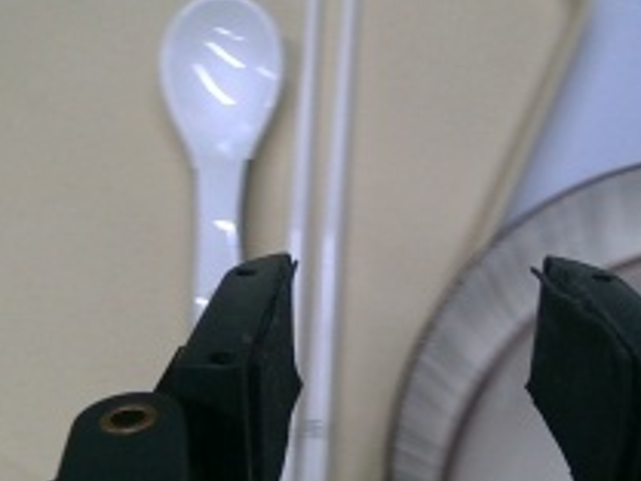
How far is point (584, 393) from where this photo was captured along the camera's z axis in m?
0.084

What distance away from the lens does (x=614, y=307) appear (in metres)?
0.083

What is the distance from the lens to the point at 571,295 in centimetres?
8.9

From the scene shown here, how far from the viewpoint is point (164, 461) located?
0.207ft

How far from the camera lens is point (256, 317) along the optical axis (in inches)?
3.34

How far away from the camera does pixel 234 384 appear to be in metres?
0.073

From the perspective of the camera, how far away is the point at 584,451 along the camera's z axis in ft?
0.278

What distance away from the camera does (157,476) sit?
0.061 metres

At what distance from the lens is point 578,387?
86 millimetres
